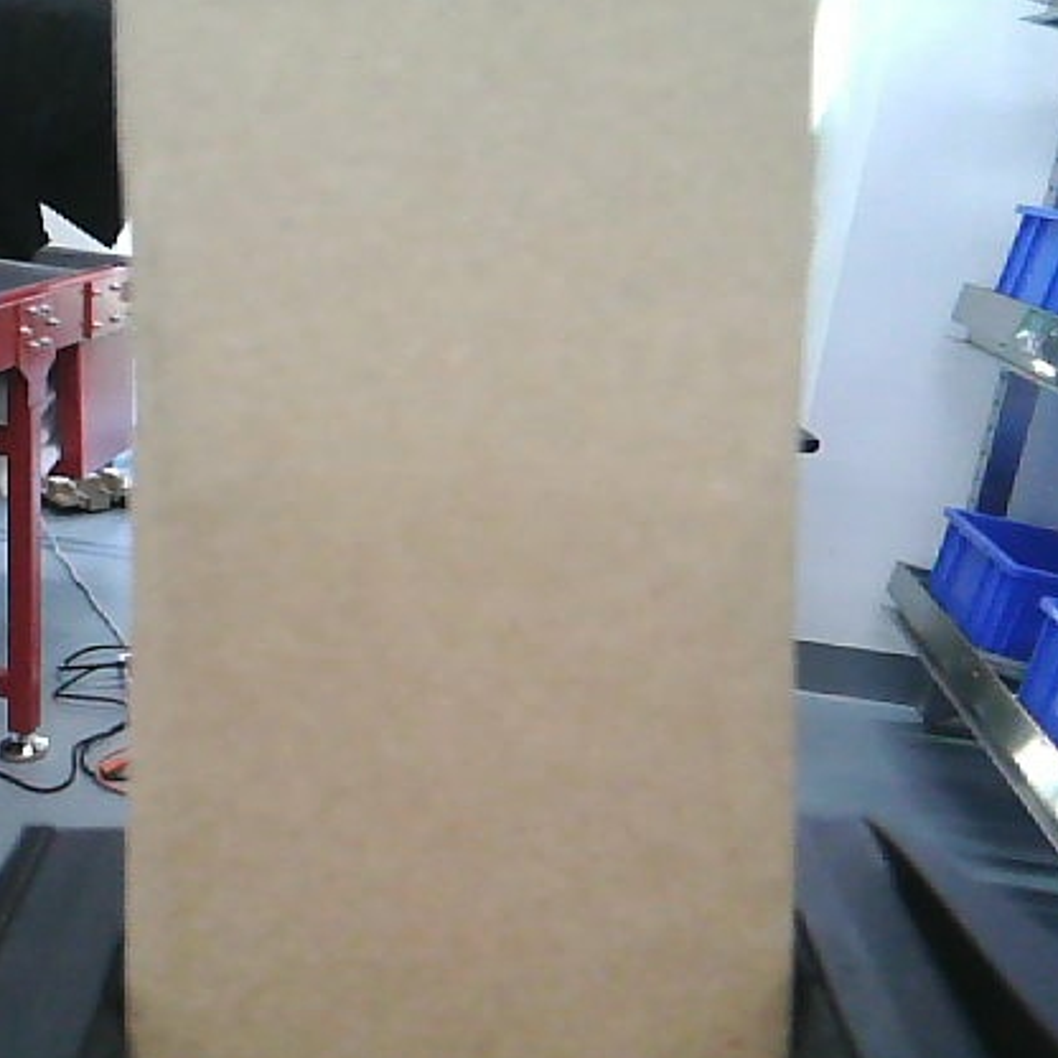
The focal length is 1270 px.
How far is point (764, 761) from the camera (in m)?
0.09
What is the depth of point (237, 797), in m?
0.08
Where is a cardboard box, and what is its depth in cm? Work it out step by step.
Location: (469, 604)
Opposite edges: (136, 602), (789, 602)
Span in the image = 789 - 136 = 653 px
Real span: about 4.3 cm
Depth = focal length * real span / span in the image = 1270 * 4.3 / 653 = 8.4 cm
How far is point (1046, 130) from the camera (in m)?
2.42
